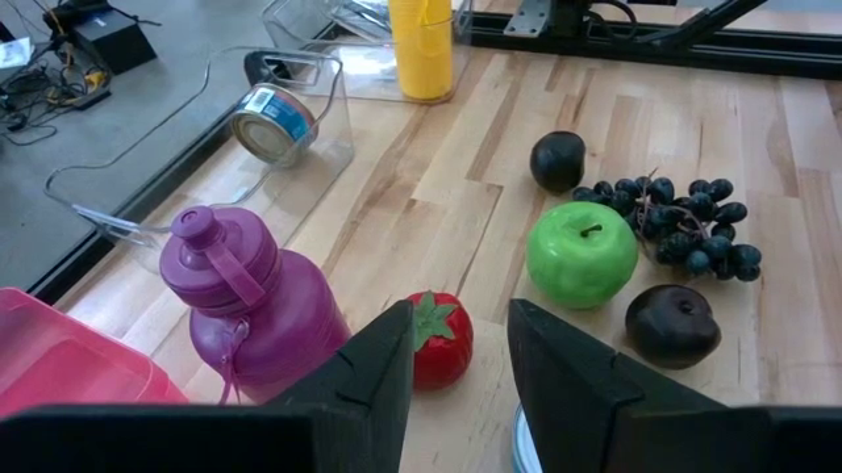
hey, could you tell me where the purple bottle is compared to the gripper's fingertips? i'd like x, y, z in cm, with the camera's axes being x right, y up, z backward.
-8.2, -1.9, -8.6
